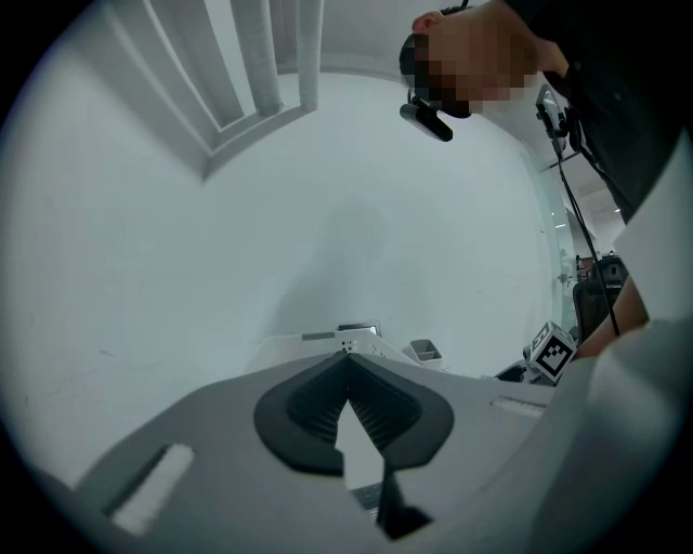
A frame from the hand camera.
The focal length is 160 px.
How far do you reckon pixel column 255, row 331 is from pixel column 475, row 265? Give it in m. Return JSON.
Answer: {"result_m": 1.028}
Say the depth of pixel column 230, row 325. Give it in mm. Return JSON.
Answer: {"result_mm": 543}
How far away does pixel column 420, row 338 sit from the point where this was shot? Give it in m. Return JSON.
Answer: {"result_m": 0.626}
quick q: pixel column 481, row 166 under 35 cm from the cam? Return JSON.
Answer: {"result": false}
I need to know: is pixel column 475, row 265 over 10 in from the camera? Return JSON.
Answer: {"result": true}
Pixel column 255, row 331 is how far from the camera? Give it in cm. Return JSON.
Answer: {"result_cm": 55.2}
